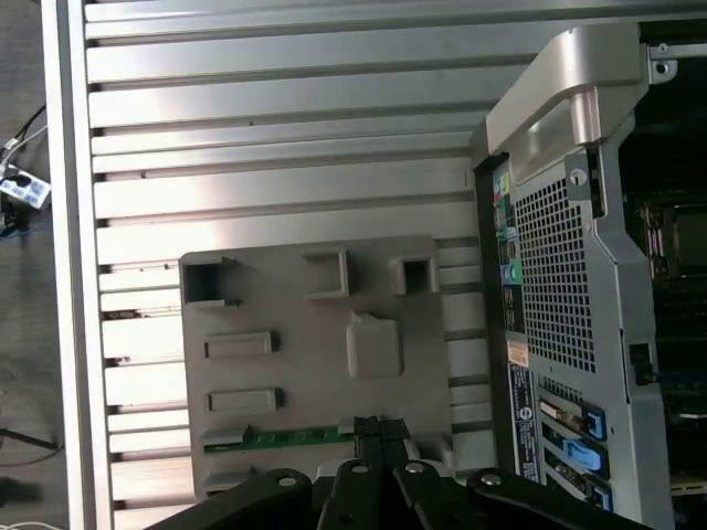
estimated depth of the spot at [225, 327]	362 millimetres
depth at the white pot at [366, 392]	not in view
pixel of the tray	[299, 366]
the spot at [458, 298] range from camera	376 millimetres
